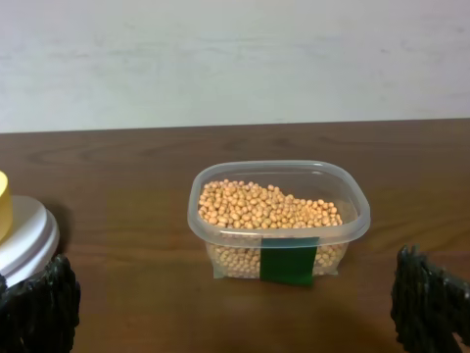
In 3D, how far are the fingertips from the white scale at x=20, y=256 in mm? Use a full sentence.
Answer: Measured at the fingertips, my distance to the white scale is 269 millimetres.
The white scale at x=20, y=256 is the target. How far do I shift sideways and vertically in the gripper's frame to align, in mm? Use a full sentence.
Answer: To center the white scale at x=20, y=256 on the tool axis, the gripper moves 189 millimetres to the left and 113 millimetres down.
